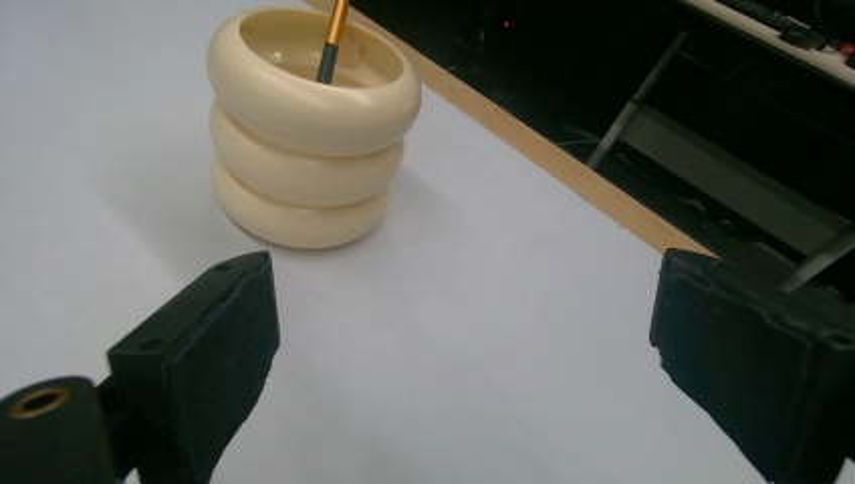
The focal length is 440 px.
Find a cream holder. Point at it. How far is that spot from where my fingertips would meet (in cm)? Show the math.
Where the fingertips would meet: pixel (461, 267), depth ≈ 11.2 cm
Cream holder: pixel (307, 136), depth ≈ 19.2 cm
Forward = object depth - fingertip depth = 19.2 - 11.2 = 8.0 cm
Right of the fingertips ≈ -6.1 cm
Down from the fingertips ≈ -5.3 cm
Straight-line distance = sqrt(forward^2 + right^2 + down^2) = sqrt(8.0^2 + (-6.1)^2 + (-5.3)^2) = 11.4 cm
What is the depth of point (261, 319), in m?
0.09
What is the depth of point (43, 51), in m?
0.29
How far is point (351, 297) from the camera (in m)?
0.24
